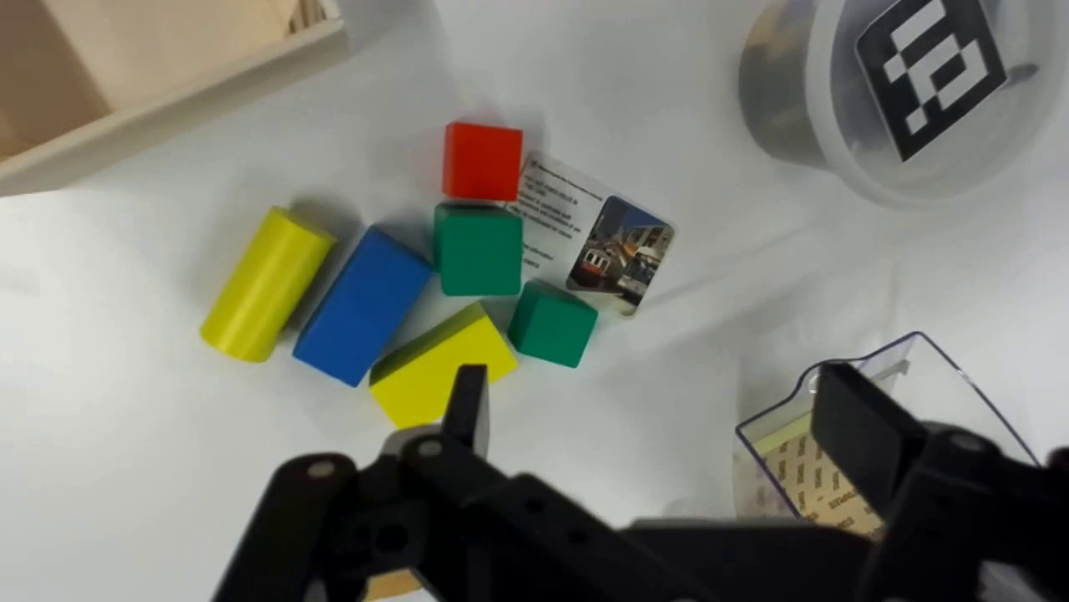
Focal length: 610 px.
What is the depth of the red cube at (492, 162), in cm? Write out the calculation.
True size ~ 3.1 cm
Edges: (444, 159), (521, 164)
Size in pixels = sqrt((521 - 444)**2 + (164 - 159)**2) = 77 px
Depth = focal length * true size / size in pixels = 610 * 3.1 / 77 = 24.6 cm
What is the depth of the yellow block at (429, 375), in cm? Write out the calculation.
True size ~ 5.9 cm
Edges: (382, 407), (497, 331)
Size in pixels = sqrt((497 - 382)**2 + (407 - 331)**2) = 138 px
Depth = focal length * true size / size in pixels = 610 * 5.9 / 138 = 26.1 cm
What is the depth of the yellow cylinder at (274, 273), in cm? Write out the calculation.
True size ~ 6.0 cm
Edges: (228, 354), (303, 224)
Size in pixels = sqrt((303 - 228)**2 + (354 - 224)**2) = 150 px
Depth = focal length * true size / size in pixels = 610 * 6.0 / 150 = 24.4 cm
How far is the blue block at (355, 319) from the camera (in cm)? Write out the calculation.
True size ~ 6.1 cm
Edges: (323, 371), (403, 246)
Size in pixels = sqrt((403 - 323)**2 + (371 - 246)**2) = 148 px
Depth = focal length * true size / size in pixels = 610 * 6.1 / 148 = 25.1 cm
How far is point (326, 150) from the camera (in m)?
0.261
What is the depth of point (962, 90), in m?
0.239
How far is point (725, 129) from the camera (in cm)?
29.9
